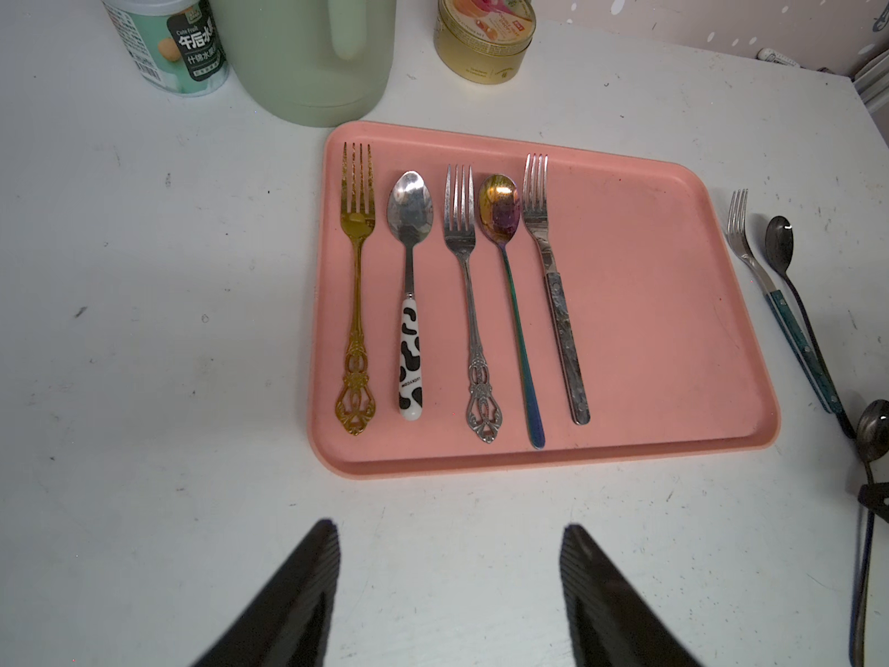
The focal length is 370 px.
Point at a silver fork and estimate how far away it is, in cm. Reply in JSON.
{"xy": [483, 411], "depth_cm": 27.1}
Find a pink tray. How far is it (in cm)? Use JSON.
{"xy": [679, 392], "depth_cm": 31.5}
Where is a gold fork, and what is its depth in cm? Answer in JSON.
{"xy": [354, 408], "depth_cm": 24.9}
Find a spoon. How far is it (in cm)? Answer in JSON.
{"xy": [409, 214], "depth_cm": 29.9}
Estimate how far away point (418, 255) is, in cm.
30.2
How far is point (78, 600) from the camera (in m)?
0.193
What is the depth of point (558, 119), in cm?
39.5
